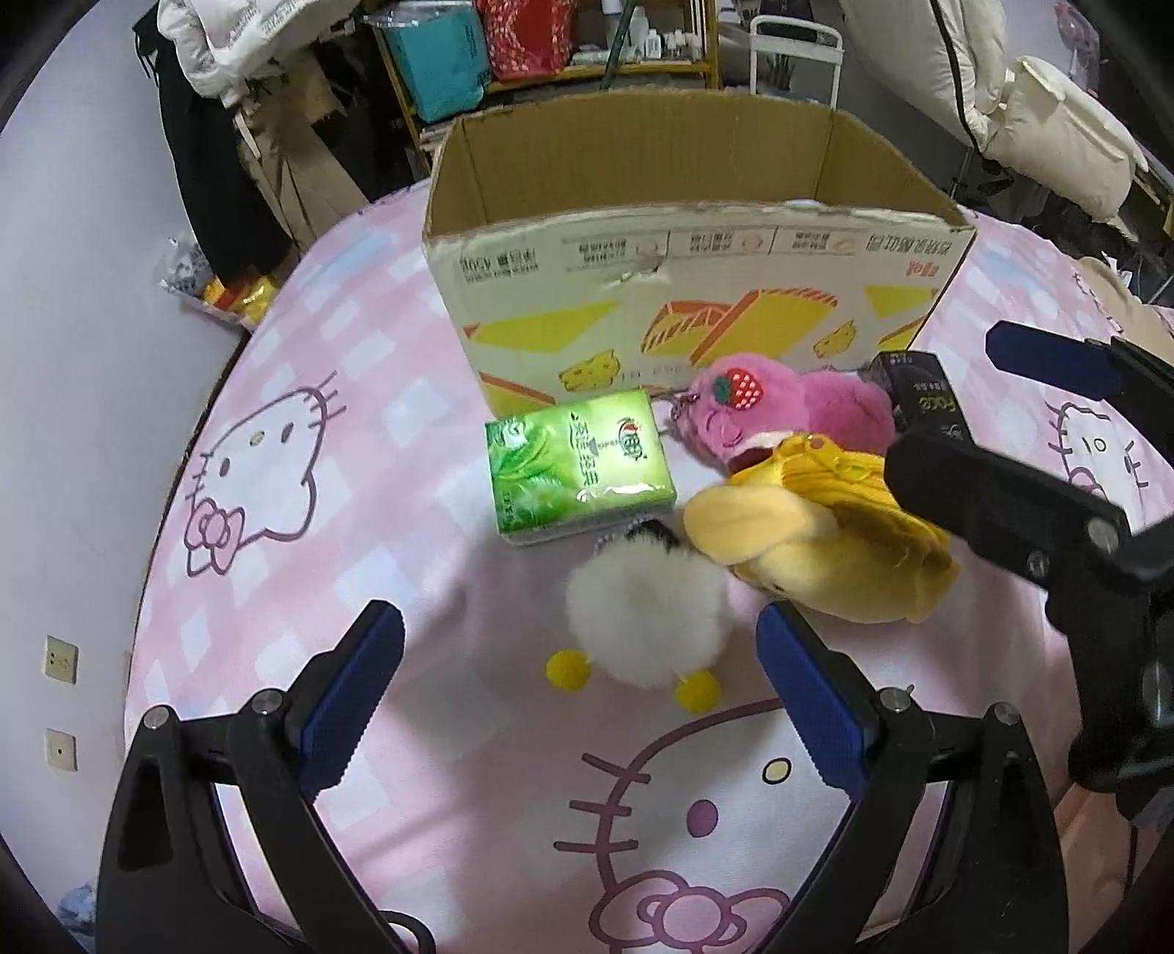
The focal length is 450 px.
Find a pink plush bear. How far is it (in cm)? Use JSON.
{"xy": [792, 414], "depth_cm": 16.7}
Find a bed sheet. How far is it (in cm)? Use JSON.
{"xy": [367, 514], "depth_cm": 21.3}
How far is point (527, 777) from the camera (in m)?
0.15
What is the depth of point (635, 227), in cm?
13.1
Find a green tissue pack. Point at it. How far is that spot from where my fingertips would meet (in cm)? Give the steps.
Where the fingertips would meet: at (580, 596), depth ≈ 13.1 cm
Green tissue pack: at (580, 462), depth ≈ 18.6 cm
Ahead = object depth − fingertip depth = 18.6 − 13.1 = 5.5 cm
Right of the fingertips ≈ 0.0 cm
Down from the fingertips ≈ -4.1 cm
Total distance = √(ahead² + right² + down²) = √(5.5² + 0.0² + (-4.1)²) = 6.9 cm
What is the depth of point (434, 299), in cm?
28.1
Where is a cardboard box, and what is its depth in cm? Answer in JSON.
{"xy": [683, 243], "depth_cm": 13.9}
